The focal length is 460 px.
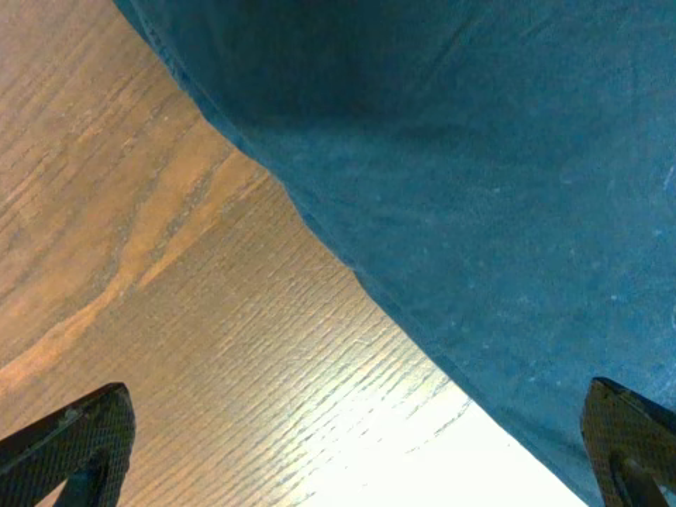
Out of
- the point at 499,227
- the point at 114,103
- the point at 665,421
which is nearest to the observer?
the point at 665,421

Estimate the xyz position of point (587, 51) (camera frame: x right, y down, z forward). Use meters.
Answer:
(0.118, -0.095, 0.209)

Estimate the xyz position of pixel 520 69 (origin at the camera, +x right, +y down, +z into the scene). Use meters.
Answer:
(0.087, -0.088, 0.214)

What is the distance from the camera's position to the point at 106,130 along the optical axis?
0.252 metres

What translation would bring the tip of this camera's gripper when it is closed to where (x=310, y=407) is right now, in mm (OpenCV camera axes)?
(-18, 51, 158)

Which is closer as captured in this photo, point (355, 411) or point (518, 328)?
point (518, 328)

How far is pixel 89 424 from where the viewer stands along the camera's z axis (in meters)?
0.086

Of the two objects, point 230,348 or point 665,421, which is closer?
point 665,421

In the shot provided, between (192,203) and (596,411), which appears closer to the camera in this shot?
(596,411)

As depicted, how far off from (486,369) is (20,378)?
0.265m

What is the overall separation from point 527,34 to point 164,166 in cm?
19.6

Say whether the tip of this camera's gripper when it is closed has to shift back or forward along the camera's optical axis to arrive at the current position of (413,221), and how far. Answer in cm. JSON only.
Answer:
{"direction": "forward", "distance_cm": 13.5}

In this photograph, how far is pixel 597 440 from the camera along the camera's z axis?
86mm

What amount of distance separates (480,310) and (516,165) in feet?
0.244

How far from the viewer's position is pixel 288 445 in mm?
257

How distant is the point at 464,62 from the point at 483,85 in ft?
0.047

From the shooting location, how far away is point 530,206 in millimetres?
221

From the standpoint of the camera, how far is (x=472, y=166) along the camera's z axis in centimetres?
22.2

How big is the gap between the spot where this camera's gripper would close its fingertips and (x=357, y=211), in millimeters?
150

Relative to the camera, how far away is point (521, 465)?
0.798 feet

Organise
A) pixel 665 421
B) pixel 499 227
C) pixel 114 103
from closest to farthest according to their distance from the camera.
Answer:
pixel 665 421 < pixel 499 227 < pixel 114 103

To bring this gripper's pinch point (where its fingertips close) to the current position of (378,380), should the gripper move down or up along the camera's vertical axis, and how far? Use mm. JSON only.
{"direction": "down", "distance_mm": 35}

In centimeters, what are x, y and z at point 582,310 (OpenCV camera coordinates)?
(12.3, 2.9, 22.5)

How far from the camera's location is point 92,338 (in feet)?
0.865

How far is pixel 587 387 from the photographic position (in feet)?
0.748

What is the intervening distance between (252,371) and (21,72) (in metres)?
0.207

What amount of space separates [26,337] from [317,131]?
0.675 feet
